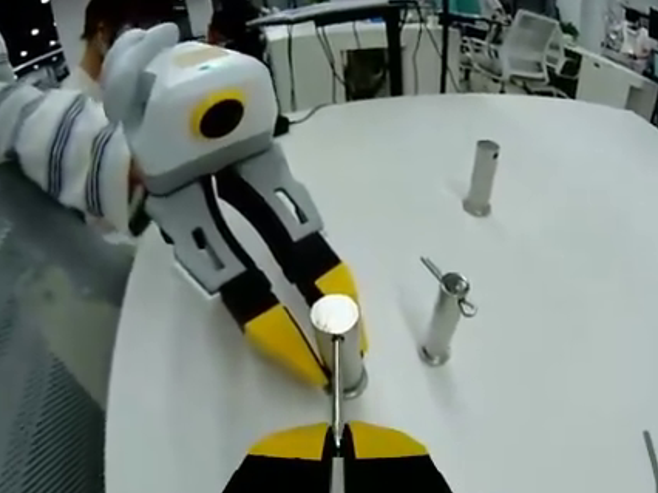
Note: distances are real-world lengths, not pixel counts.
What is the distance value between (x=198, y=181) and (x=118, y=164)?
0.073 meters

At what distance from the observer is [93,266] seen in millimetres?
235

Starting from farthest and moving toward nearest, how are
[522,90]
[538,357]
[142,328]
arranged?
[522,90], [142,328], [538,357]

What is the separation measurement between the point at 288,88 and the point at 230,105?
80.09 inches

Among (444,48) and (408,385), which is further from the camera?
(444,48)

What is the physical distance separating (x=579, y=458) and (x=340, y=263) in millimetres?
179

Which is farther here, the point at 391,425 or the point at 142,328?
the point at 142,328

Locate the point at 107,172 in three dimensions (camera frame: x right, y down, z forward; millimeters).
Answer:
(-149, -54, 182)

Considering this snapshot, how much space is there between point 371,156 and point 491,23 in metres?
1.645

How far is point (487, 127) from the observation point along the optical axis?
0.409m

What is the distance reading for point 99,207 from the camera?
0.197m

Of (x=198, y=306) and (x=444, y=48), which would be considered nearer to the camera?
(x=198, y=306)

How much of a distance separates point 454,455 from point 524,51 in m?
2.487

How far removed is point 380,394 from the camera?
163mm

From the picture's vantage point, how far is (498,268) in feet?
0.723

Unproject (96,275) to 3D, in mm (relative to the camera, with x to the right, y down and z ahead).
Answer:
(-204, 20, 235)

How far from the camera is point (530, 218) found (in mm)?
259

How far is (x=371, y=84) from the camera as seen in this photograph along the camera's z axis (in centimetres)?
227.1

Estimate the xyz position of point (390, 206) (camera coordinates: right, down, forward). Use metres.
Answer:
(0.054, -0.036, 0.285)

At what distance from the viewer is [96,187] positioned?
18.8 centimetres

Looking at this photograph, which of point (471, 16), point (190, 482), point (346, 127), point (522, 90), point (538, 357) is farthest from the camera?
point (522, 90)

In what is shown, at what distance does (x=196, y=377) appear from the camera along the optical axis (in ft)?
0.588

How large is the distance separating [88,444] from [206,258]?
177mm
